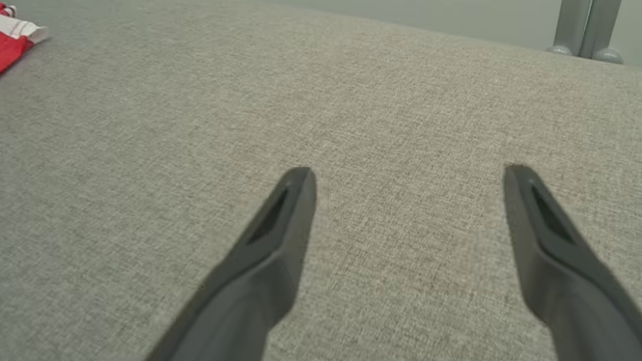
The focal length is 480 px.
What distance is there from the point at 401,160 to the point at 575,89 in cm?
12.8

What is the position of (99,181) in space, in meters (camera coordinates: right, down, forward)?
(-0.098, 0.000, 0.231)

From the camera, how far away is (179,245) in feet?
0.645

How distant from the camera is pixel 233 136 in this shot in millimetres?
246

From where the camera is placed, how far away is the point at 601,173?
199 mm

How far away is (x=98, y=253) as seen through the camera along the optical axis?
0.200m

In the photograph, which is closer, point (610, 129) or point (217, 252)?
point (217, 252)

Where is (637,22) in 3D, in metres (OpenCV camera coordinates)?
(0.370, -0.184, 0.496)

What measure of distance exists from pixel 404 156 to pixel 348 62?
105 millimetres

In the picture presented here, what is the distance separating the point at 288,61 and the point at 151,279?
0.167 metres

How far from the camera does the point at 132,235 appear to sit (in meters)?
0.204

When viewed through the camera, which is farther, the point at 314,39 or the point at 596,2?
the point at 596,2

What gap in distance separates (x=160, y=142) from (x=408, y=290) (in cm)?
14.8

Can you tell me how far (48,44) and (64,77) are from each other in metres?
0.064

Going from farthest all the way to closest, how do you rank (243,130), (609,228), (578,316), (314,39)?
(314,39)
(243,130)
(609,228)
(578,316)

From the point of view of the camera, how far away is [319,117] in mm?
252

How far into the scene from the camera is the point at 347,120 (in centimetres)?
24.7

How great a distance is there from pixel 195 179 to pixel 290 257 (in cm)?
14.3

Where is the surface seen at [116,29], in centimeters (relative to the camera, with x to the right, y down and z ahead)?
(-15.0, -11.2, 36.7)

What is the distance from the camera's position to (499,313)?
157 millimetres

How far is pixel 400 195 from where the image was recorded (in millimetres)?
201

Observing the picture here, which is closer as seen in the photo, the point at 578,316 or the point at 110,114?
the point at 578,316

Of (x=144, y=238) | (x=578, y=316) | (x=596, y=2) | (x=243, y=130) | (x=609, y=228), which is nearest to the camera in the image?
(x=578, y=316)
